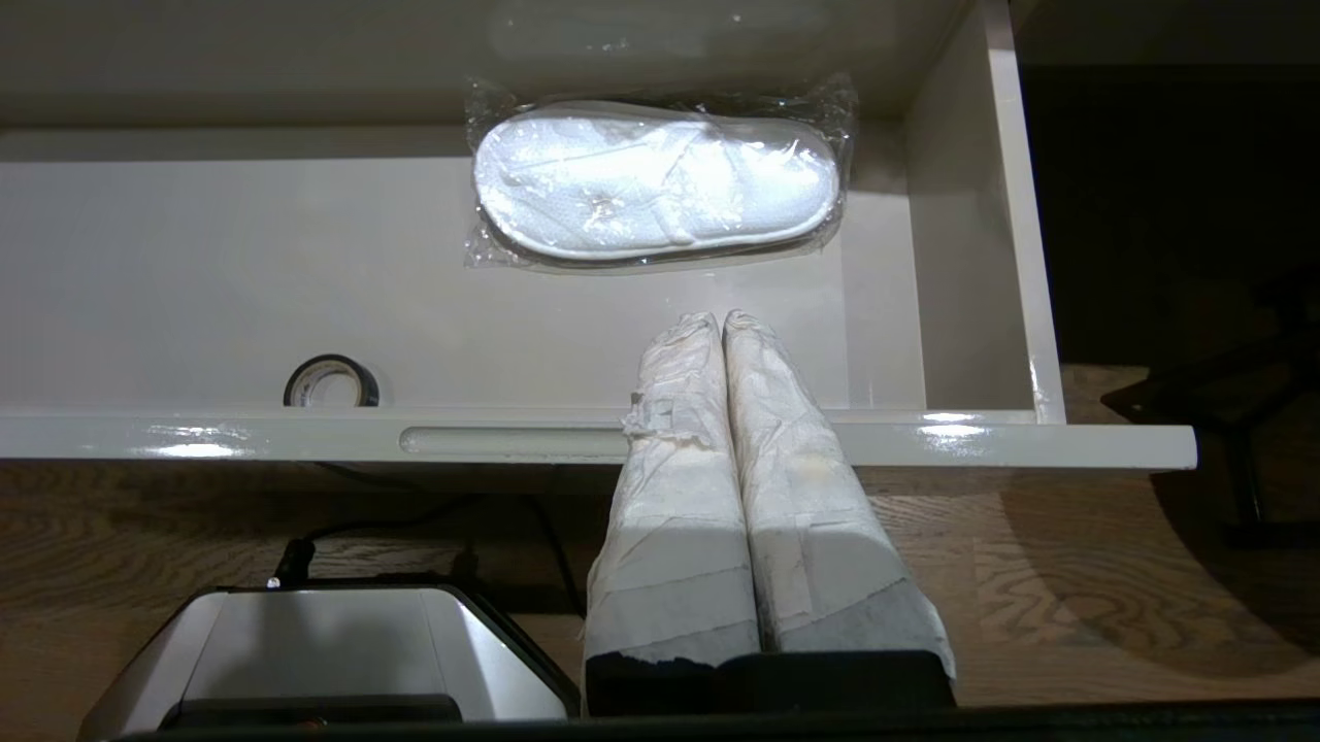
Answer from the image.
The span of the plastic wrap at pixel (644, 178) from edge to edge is 13.6 centimetres.
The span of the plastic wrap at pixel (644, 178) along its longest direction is 28.5 centimetres.
